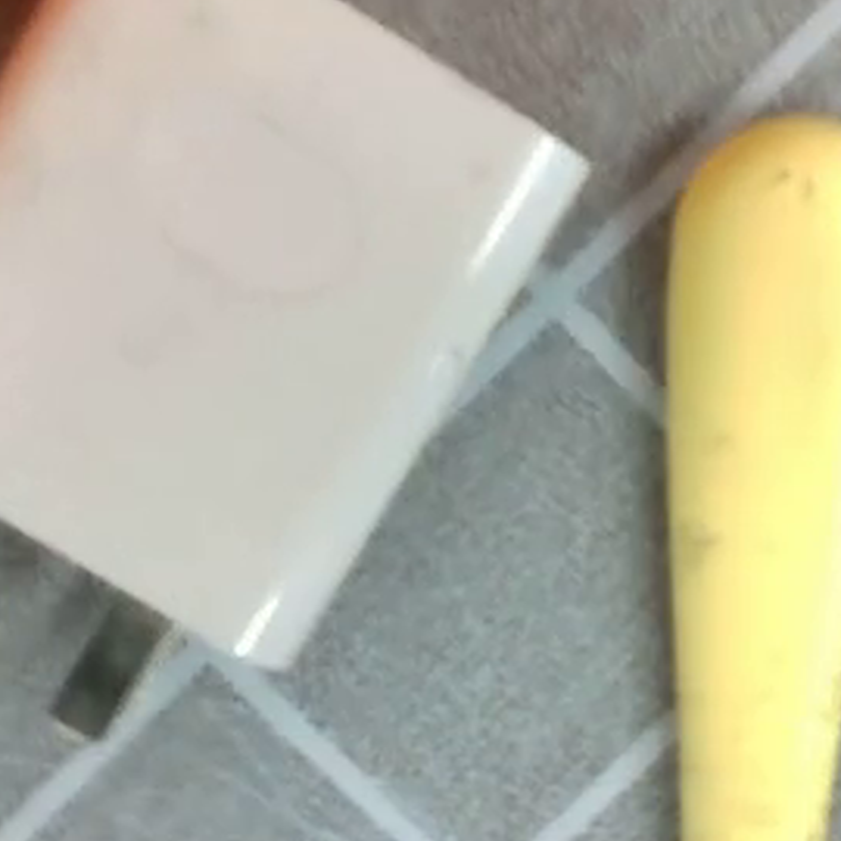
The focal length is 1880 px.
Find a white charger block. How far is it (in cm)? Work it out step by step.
Position in the image: (216, 260)
Edge pixels: (44, 539), (360, 13)
Span in the image = sqrt((360 - 44)**2 + (539 - 13)**2) = 614 px
Actual span ~ 4.9 cm
Distance from the camera = focal length * actual span / span in the image = 1880 * 4.9 / 614 = 15.0 cm
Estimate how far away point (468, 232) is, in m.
0.154
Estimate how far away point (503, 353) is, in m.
0.181
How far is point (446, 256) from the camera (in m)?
0.154
